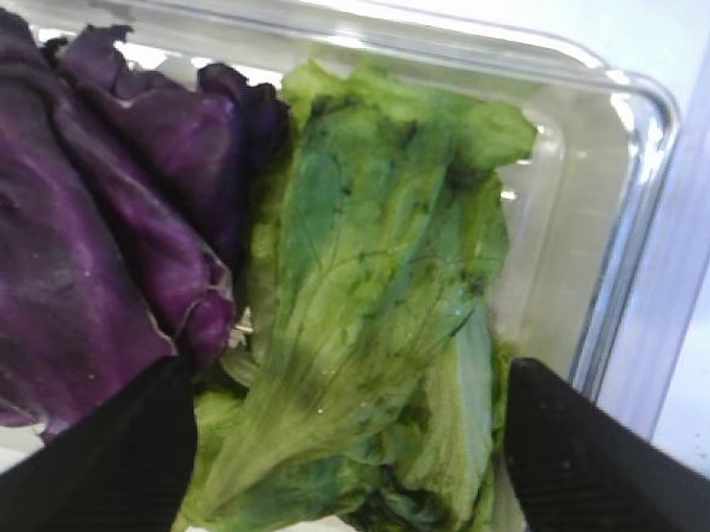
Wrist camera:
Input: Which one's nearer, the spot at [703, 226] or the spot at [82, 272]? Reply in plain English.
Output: The spot at [82, 272] is closest.
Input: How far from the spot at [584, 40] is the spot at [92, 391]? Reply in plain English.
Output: Around 0.153 m.
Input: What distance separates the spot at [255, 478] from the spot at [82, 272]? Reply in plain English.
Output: Best guess: 0.062 m.
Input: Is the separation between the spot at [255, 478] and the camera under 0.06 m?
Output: No
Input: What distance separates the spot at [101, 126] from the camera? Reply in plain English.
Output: Somewhere near 0.136 m.
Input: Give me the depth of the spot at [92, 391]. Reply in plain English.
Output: That's 0.147 m.
